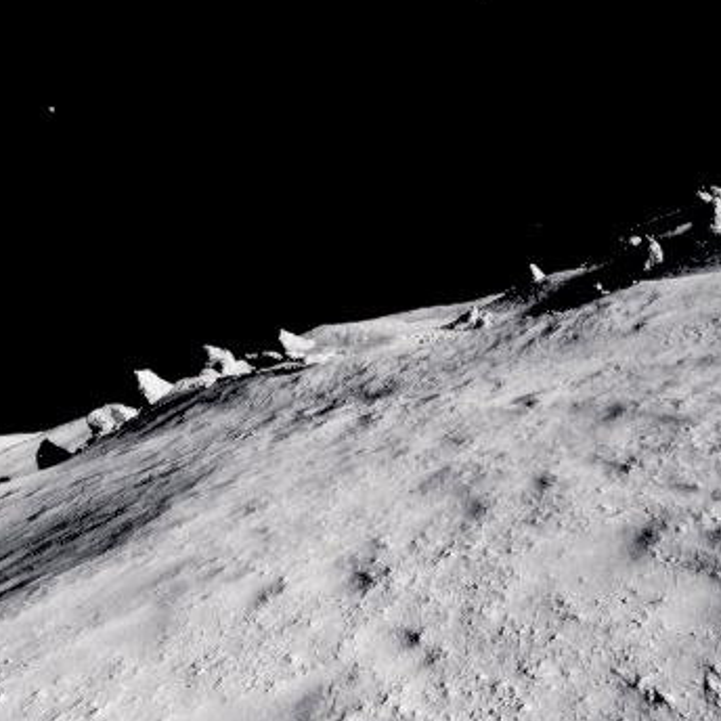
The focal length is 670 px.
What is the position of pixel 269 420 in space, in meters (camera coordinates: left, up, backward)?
(3.04, -2.23, -23.95)

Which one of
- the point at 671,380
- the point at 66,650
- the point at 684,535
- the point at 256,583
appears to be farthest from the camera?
the point at 671,380

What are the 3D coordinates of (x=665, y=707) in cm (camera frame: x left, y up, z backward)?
(-217, -247, -422)

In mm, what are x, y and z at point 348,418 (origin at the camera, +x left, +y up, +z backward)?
(257, -1775, -19682)

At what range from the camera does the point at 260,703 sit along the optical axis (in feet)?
17.7

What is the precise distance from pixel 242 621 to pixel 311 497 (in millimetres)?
4117

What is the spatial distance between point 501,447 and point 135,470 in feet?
43.5

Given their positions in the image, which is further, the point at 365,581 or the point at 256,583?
the point at 256,583

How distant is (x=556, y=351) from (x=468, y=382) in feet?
11.6

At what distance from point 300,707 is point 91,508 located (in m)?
12.7

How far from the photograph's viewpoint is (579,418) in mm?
12329

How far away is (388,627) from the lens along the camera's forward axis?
6189mm

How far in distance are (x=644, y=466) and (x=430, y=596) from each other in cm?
396

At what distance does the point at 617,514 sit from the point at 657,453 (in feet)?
6.96

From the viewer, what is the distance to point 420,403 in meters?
19.5

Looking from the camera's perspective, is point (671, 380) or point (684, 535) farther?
point (671, 380)

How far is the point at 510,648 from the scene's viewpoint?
544 cm

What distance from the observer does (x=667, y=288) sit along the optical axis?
26.4 m

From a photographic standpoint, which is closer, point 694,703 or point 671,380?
point 694,703

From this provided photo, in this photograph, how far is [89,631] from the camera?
289 inches

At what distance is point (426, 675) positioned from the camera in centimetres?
532

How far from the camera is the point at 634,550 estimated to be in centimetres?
648

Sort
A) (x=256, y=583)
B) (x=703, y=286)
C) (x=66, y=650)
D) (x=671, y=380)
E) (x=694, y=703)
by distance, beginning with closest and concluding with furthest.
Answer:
(x=694, y=703)
(x=66, y=650)
(x=256, y=583)
(x=671, y=380)
(x=703, y=286)
